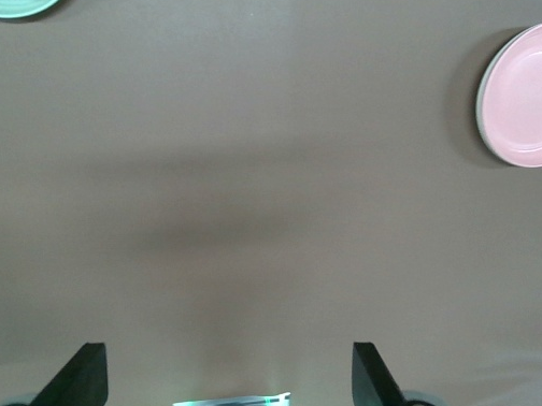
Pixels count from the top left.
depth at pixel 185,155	22.0 inches
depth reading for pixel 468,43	22.2 inches
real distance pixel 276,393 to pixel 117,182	17.4 inches
